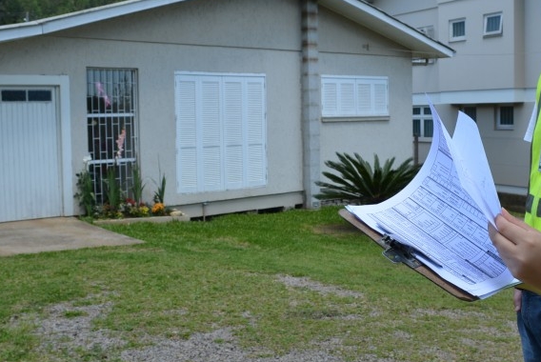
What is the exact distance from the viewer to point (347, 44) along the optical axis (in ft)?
54.1

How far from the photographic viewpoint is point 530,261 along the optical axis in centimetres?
121

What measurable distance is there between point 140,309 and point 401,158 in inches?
457

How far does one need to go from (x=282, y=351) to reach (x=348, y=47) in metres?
11.8

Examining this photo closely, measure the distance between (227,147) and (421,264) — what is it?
505 inches

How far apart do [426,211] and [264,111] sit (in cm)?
1324

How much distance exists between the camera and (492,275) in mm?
1971

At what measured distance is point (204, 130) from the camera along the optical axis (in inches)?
563

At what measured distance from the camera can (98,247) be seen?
33.8 feet

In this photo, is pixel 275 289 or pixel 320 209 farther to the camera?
pixel 320 209

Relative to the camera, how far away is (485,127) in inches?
967

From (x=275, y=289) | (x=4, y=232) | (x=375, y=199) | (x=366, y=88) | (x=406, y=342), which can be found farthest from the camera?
(x=366, y=88)

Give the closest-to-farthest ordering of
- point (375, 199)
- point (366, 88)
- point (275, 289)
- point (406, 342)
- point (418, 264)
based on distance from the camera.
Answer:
point (418, 264), point (406, 342), point (275, 289), point (375, 199), point (366, 88)

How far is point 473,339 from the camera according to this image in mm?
6235

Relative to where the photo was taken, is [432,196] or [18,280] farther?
[18,280]

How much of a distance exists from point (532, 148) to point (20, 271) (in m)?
7.33

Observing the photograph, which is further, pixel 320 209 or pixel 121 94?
pixel 320 209

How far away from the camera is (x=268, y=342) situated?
5.87 metres

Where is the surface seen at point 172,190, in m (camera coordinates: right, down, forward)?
(-1.79, 0.16, 14.00)

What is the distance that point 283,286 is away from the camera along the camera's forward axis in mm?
8000

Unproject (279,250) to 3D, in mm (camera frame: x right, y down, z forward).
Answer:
(141, 1022, 11157)

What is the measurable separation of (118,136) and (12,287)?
590cm

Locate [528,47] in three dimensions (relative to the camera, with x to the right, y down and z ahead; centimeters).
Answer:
(798, -415, 2250)
